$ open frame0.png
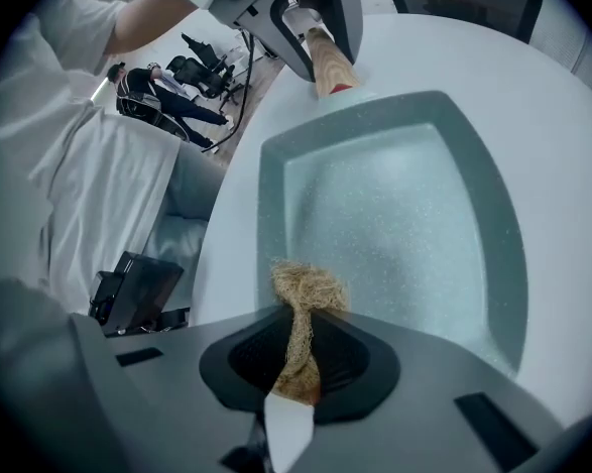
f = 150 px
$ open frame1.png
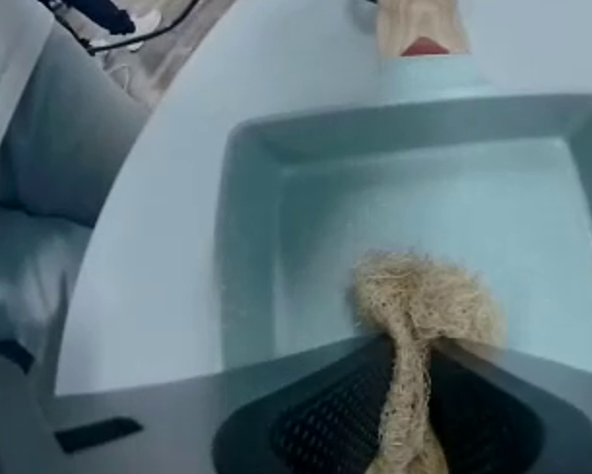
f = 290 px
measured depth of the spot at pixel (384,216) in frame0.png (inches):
3.9
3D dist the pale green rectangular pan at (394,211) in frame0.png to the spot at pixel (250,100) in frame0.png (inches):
87.6
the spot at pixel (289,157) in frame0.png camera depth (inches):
5.6
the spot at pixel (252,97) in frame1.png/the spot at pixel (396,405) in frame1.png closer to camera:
spot at pixel (396,405) in frame1.png
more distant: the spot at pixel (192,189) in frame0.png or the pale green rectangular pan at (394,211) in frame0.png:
spot at pixel (192,189) in frame0.png
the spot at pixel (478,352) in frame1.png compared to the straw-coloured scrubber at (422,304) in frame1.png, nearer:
spot at pixel (478,352) in frame1.png
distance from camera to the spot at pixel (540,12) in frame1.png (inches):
4.4
